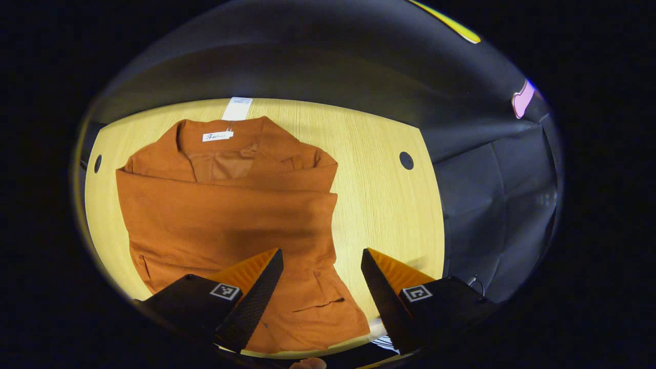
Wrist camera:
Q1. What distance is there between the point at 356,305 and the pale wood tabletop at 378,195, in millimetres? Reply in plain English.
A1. Taking depth into account, the point at 356,305 and the pale wood tabletop at 378,195 are 272 millimetres apart.

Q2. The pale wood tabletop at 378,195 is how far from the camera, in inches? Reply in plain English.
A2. Measured from the camera, the pale wood tabletop at 378,195 is 12.8 inches away.

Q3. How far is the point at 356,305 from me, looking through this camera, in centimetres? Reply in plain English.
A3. The point at 356,305 is at a depth of 25.0 centimetres.

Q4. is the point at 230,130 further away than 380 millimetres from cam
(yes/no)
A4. No

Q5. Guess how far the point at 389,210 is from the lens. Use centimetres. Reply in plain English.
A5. The point at 389,210 is at a depth of 32.8 centimetres.

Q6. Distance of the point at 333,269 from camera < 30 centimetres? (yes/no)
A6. Yes

